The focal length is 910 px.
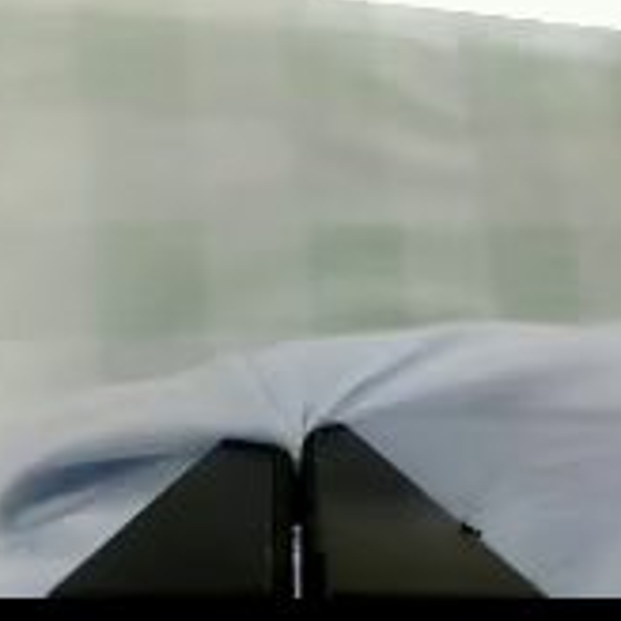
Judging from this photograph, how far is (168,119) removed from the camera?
32.7cm

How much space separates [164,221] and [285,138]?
0.059 meters

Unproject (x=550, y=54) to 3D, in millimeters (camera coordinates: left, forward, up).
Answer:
(-106, 398, 113)

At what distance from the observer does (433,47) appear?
37.6 centimetres

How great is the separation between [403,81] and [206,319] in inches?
5.20

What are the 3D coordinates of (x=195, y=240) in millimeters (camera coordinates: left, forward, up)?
(41, 319, 25)

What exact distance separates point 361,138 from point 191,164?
70 mm

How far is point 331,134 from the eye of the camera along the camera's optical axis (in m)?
0.349

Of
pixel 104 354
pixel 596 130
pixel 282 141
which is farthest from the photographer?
pixel 596 130

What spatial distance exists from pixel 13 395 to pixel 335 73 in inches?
6.81

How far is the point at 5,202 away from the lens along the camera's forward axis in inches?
11.77

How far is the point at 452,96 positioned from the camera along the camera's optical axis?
0.374 meters

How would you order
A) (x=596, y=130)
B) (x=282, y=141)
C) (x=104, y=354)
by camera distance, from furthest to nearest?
(x=596, y=130), (x=282, y=141), (x=104, y=354)

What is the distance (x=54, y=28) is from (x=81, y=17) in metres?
0.011

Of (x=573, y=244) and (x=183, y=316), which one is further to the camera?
(x=573, y=244)

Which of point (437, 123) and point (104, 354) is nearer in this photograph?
point (104, 354)

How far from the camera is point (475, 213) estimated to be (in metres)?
0.364

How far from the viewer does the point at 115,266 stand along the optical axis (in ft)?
1.007

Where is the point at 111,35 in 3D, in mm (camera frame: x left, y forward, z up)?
(72, 327, 99)

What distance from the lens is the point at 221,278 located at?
0.320 m

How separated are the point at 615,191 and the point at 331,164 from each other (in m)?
0.133

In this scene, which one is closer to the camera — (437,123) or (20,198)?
(20,198)

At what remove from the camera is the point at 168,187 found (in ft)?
1.051
